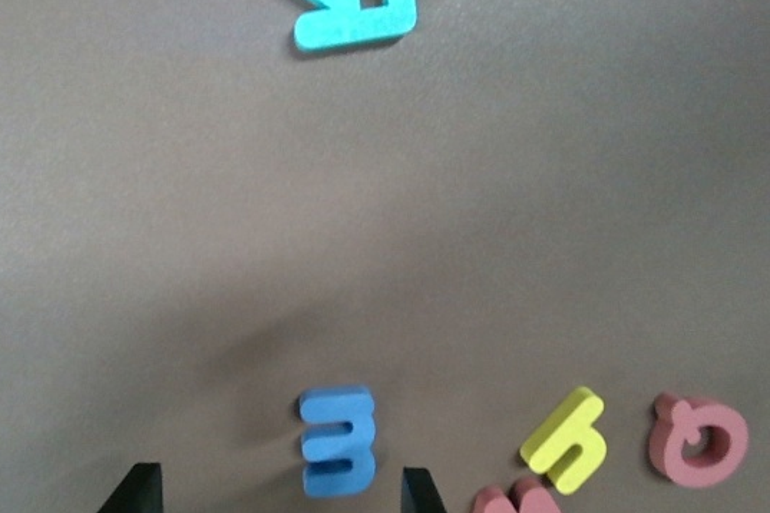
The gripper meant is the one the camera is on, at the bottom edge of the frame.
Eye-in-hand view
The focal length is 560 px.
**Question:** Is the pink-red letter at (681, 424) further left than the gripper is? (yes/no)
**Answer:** No.

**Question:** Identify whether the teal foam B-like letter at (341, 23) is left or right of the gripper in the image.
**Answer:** right

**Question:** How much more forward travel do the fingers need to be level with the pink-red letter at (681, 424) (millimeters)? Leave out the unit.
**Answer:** 32

